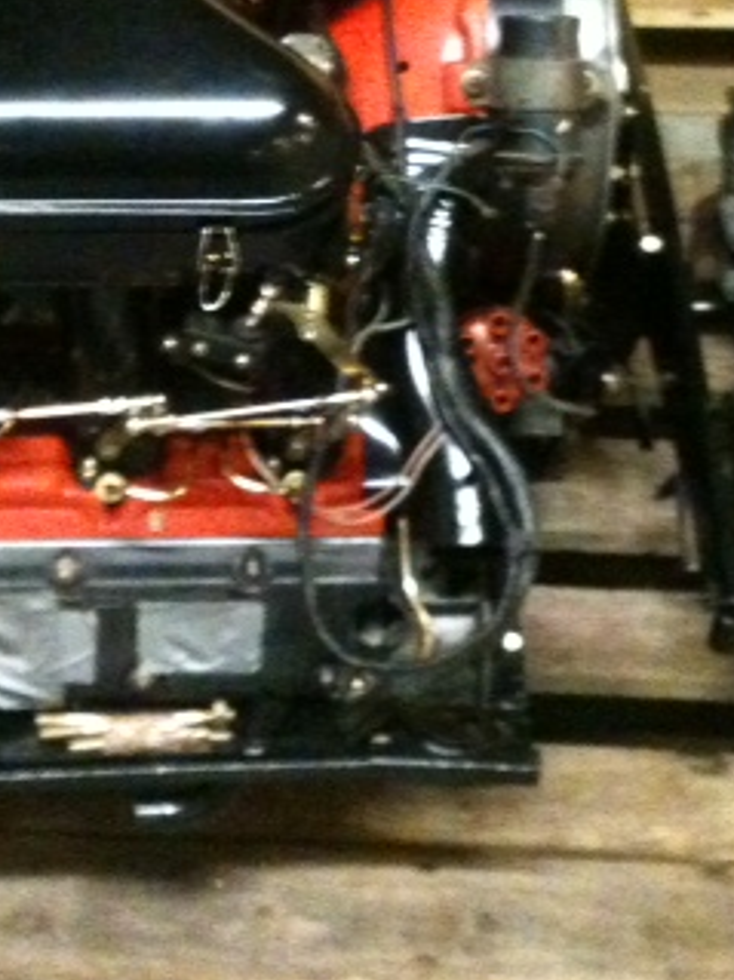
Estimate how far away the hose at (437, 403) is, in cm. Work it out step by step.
Edge pixels: (374, 149), (413, 691)
Actual size ≈ 35.5 cm
Apparent size = sqrt((413 - 374)^2 + (691 - 149)^2) = 543 px
Focal length ≈ 1990 px
Depth = focal length * actual size / apparent size = 1990 * 35.5 / 543 = 130.1 cm
